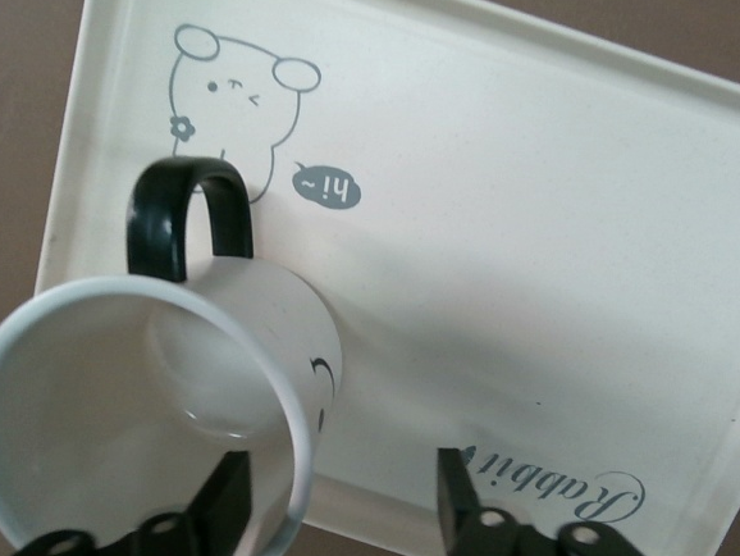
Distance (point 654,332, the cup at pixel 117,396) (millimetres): 213
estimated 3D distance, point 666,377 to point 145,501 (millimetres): 206
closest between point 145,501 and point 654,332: point 145,501
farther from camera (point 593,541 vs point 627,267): point 627,267
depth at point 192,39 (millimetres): 196
